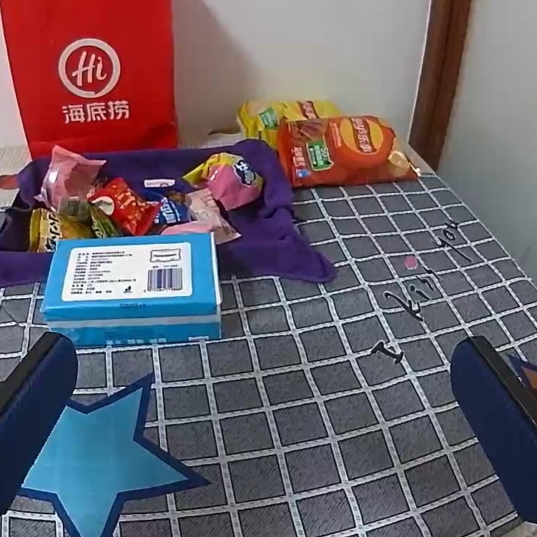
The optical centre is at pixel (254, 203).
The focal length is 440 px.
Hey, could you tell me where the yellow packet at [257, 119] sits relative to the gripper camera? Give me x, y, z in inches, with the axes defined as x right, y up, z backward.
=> (-0.4, 5.4, -25.6)
